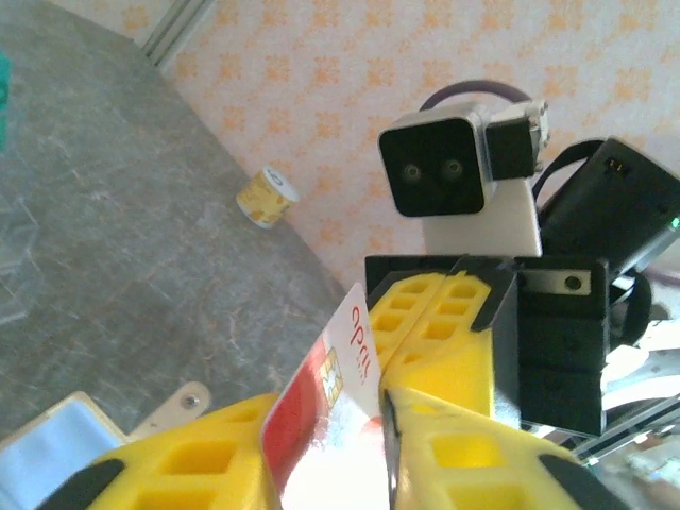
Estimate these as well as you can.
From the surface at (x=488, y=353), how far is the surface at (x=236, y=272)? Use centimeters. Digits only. 40.4
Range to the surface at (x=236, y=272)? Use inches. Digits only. 19.4
